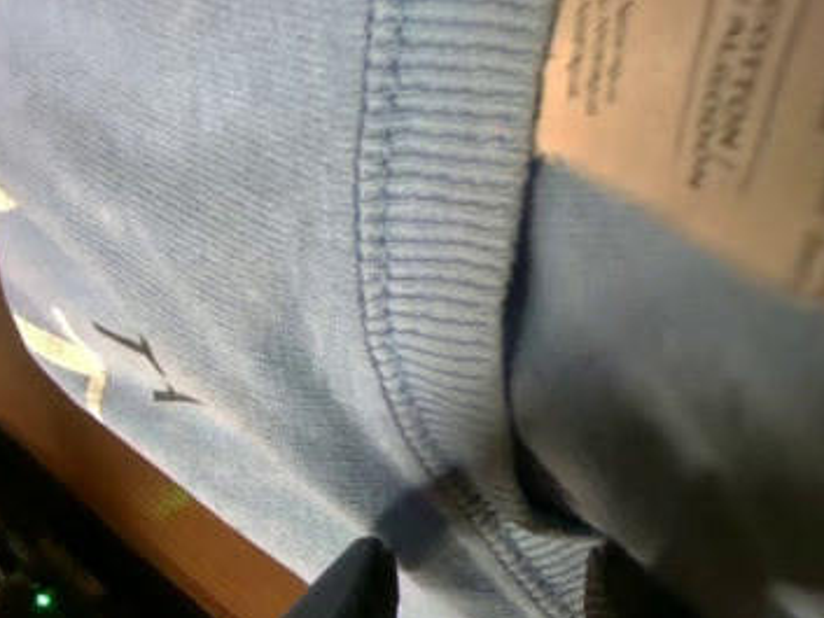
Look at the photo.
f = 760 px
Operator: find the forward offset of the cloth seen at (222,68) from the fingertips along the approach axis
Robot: About 6 millimetres.
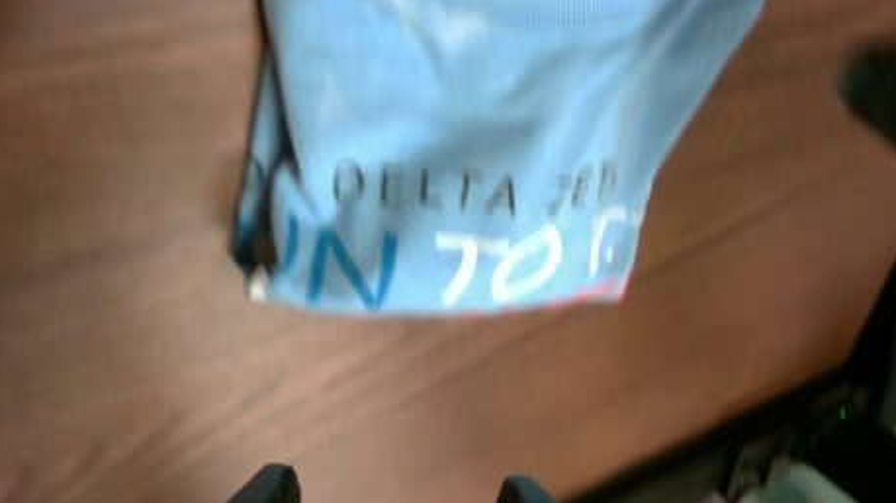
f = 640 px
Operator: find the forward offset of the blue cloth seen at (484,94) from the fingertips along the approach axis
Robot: About 172 millimetres.
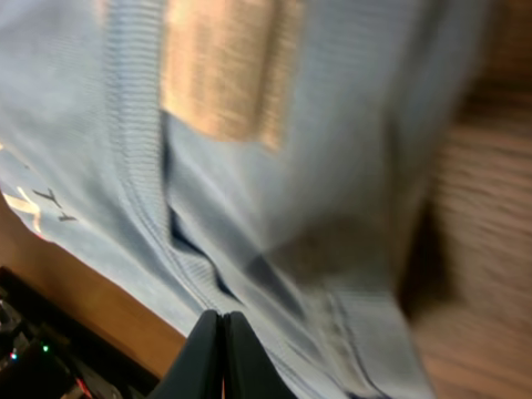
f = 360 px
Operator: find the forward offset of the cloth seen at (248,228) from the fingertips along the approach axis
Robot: About 14 millimetres.
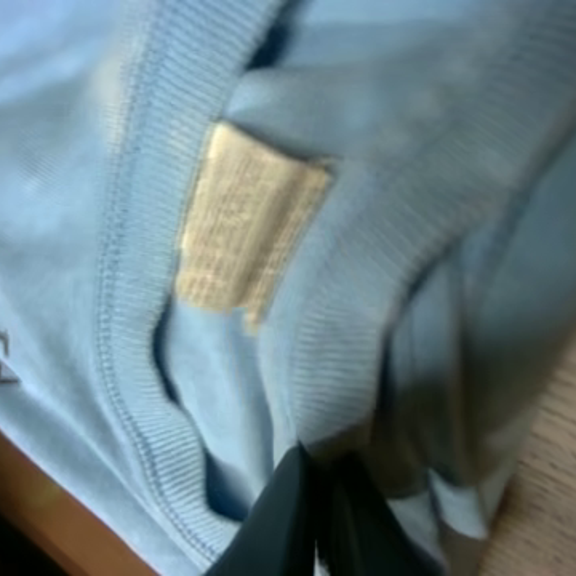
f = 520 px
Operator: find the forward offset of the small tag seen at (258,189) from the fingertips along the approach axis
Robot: About 30 millimetres.
